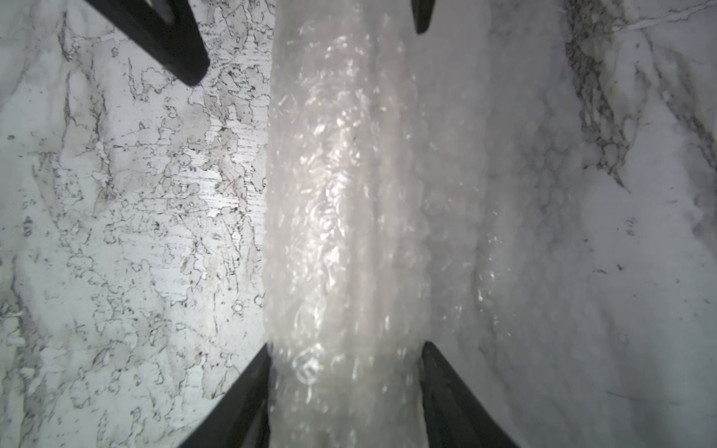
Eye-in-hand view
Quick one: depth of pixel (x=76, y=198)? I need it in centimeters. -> 15 centimeters
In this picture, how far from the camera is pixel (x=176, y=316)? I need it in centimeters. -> 15 centimeters
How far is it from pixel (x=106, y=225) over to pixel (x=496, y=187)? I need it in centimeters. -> 24 centimeters
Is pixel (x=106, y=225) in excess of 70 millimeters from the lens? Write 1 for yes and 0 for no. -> 1
